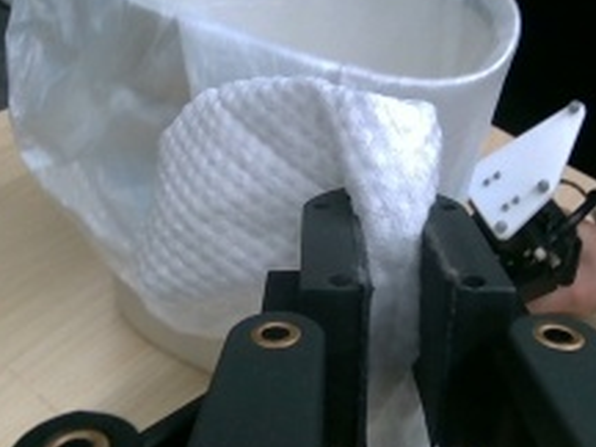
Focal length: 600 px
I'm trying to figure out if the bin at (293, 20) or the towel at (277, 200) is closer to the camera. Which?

towel

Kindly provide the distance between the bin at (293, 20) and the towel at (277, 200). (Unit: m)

0.283

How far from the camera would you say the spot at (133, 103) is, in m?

0.261

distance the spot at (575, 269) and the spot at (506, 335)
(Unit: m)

0.336

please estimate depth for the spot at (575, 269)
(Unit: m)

0.373

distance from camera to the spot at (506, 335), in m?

0.073

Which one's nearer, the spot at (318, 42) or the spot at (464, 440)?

spot at (464, 440)

